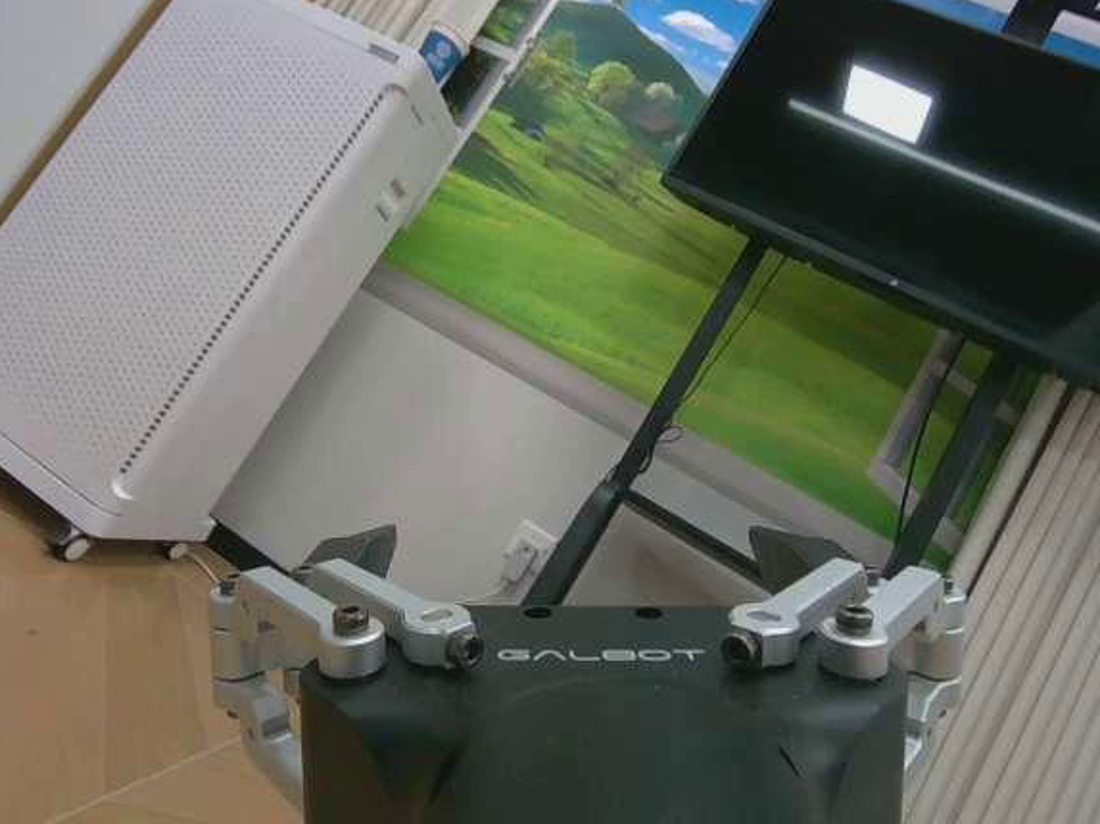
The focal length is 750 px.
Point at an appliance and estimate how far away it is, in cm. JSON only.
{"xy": [166, 269], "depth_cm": 131.7}
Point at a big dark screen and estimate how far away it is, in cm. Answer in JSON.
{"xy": [932, 171], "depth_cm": 140.3}
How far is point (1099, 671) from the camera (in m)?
1.271
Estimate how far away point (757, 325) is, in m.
1.632
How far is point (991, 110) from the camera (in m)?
1.413
